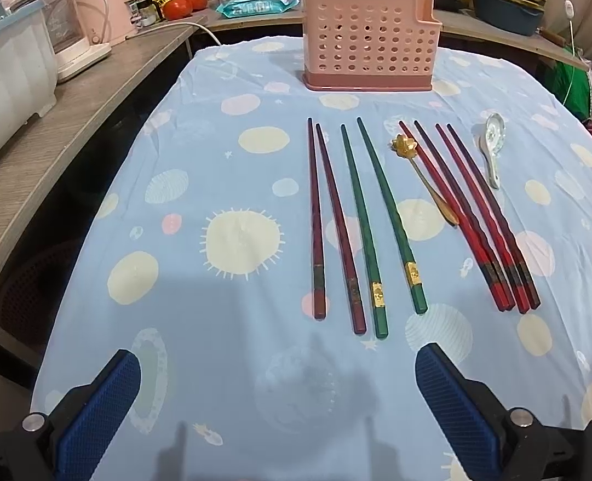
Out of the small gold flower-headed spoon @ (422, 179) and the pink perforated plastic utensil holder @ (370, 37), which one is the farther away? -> the pink perforated plastic utensil holder
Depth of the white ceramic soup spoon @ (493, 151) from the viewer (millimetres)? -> 331 mm
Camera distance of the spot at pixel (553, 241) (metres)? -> 0.250 m
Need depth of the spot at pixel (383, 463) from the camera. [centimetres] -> 15.8 cm
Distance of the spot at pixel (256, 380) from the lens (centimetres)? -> 19.4 cm
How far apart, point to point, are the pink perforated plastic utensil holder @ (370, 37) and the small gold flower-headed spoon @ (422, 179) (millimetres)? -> 210 mm
